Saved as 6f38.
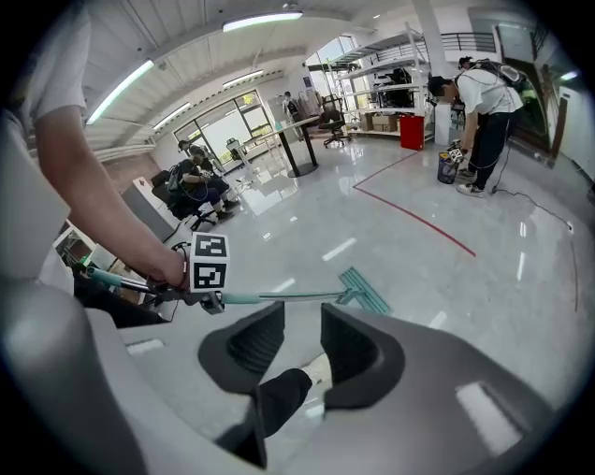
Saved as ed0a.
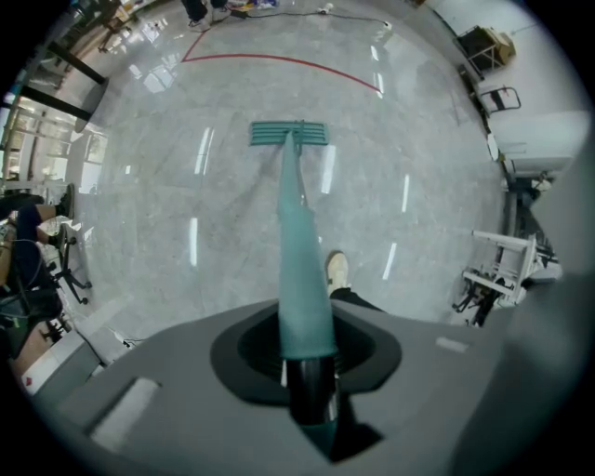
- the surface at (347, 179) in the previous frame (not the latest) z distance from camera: 4.7 ft
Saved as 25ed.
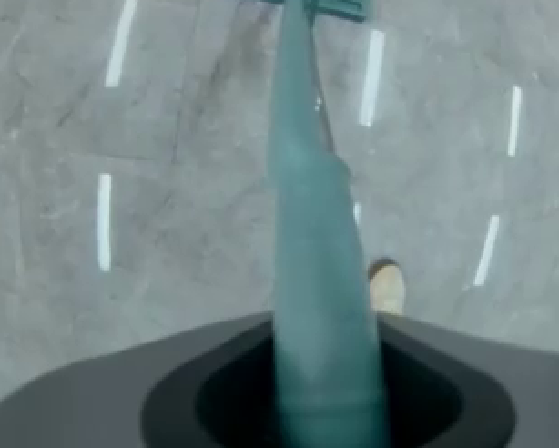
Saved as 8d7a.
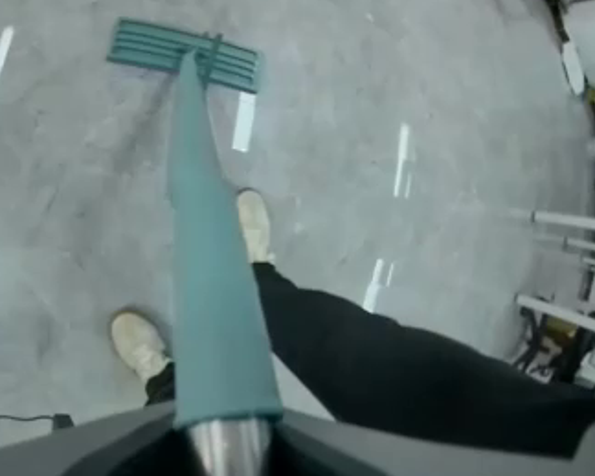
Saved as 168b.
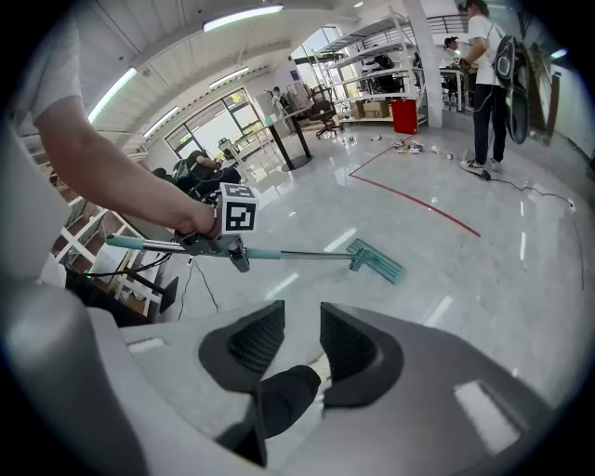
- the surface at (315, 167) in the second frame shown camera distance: 1.8 ft
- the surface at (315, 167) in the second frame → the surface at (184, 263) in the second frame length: 2.4 ft
